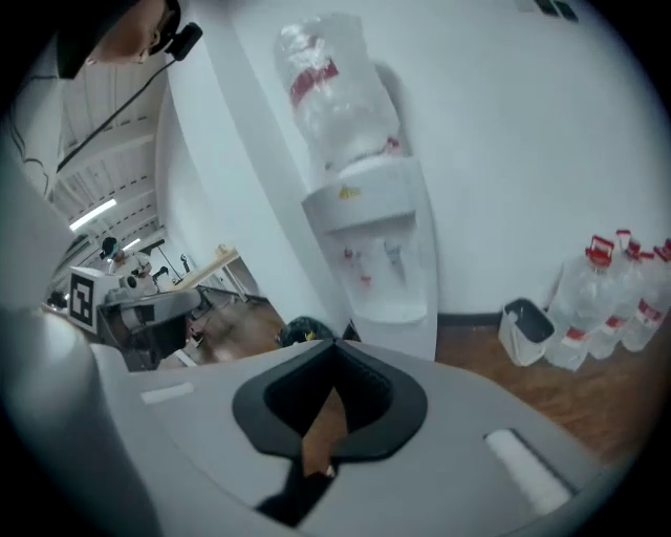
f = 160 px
How long would a straight line from the spot at pixel <428, 298> to the dispenser seen at <381, 261> be, in inches? Leave out the unit.
6.5
How far does the camera sit from the dispenser seen at <381, 261>, in inches? Leave out the unit.
16.8
In terms of depth, which comes first from the camera: the spot at pixel <212, 357> or the spot at pixel <243, 218>?
spot at pixel <243, 218>
Depth check: which is nearer the camera, the spot at pixel <275, 152> or the spot at pixel <428, 298>?
spot at pixel <428, 298>
What distance is the spot at pixel <312, 212> from the camera at, in inches? Leave out the unit.
15.8
the depth at the spot at pixel <225, 164>, in inches? Leave out the unit.
21.9
Estimate depth: the spot at pixel <252, 291>. Answer in inches. Leave out the unit.
74.6
How far is the spot at pixel <252, 291> to the spot at pixel <312, 212>, in inches? Leave out the unit.
73.6
